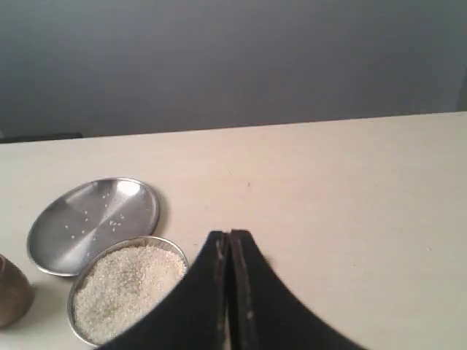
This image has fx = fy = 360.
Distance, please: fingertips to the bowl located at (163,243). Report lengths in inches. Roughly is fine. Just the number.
14
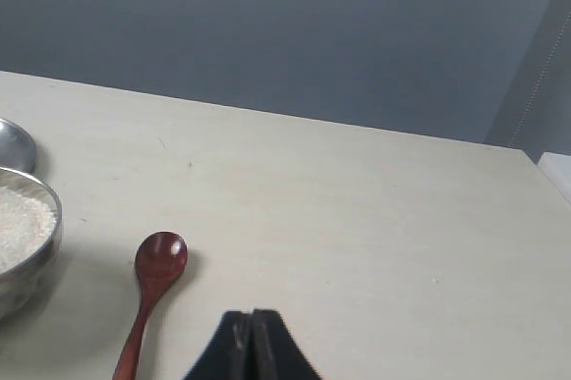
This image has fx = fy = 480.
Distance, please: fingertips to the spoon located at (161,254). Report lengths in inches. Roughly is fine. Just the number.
11
